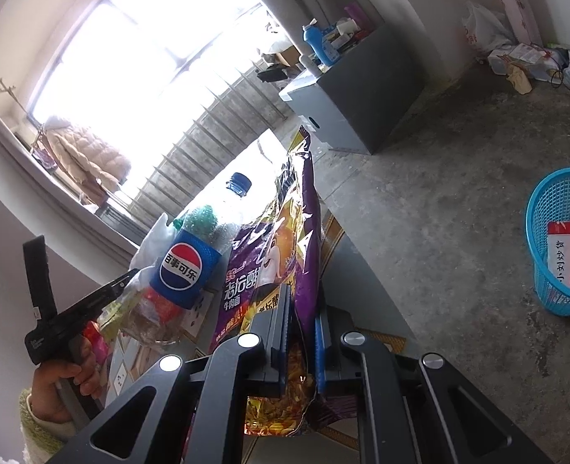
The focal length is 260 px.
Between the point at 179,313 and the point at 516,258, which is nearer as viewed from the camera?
the point at 179,313

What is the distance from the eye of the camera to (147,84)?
1820mm

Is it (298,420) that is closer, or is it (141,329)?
(298,420)

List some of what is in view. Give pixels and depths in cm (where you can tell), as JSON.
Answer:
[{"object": "Pepsi bottle", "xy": [185, 270], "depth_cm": 25.4}, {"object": "blue mesh basket", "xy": [542, 279]}]

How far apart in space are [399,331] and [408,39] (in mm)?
1343

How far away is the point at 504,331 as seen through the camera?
0.360 m

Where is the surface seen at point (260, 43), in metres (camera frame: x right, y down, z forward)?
(-0.176, -1.204, 1.322)

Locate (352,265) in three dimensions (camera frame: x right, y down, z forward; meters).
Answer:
(0.047, 0.023, 0.174)

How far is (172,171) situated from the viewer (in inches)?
91.50

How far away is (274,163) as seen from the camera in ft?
1.239

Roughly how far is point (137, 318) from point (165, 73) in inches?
93.83

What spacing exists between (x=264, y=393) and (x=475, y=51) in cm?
147.4

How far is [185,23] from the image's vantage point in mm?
1616

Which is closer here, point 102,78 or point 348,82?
point 348,82

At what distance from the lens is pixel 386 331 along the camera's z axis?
12.8 cm

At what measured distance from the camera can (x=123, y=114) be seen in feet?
6.148

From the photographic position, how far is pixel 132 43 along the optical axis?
1.558m

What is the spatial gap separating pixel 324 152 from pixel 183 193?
1.699 metres
